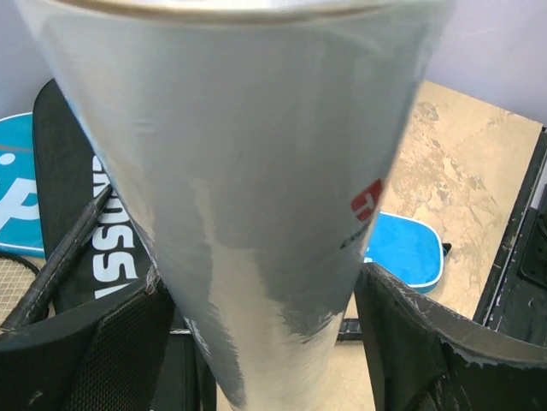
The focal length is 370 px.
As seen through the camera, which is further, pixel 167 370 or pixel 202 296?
pixel 167 370

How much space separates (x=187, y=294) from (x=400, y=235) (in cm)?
40.5

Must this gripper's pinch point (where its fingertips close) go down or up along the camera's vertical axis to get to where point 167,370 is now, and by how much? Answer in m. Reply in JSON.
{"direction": "down", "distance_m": 0.139}

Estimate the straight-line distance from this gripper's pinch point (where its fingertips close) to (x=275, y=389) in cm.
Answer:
5.1

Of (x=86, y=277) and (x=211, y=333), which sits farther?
(x=86, y=277)

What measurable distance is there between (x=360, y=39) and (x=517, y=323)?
0.468 metres

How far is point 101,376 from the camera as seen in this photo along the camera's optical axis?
8.7cm

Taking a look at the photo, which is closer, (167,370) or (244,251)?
(244,251)

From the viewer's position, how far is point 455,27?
64.8cm

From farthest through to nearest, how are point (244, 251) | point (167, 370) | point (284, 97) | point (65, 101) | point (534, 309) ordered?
point (65, 101)
point (534, 309)
point (167, 370)
point (244, 251)
point (284, 97)

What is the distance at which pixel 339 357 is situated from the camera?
384 millimetres

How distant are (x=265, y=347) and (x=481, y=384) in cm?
7.2

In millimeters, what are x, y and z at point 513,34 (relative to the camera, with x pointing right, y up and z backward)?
(410, 292, -603)

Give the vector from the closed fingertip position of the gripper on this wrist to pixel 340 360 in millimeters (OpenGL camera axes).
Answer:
(70, -137, -235)

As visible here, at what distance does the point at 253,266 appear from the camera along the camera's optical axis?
0.082 m

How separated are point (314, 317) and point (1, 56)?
0.651m

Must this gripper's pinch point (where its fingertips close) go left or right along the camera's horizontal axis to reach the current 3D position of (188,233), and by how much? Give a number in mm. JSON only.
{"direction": "left", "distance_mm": 18}

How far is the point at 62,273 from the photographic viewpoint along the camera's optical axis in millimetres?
420

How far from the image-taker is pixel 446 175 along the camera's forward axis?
549 mm

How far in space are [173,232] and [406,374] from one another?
7.0 centimetres

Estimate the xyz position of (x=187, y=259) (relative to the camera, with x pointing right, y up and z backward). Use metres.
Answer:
(-0.019, -0.012, -0.085)

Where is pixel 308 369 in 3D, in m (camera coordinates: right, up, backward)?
(0.014, -0.066, -0.146)

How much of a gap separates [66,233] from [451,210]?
20.05 inches

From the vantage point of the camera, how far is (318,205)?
0.231 ft

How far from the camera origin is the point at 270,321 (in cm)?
10.3

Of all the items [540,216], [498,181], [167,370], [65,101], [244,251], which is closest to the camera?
[244,251]

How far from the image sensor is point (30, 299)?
0.392m
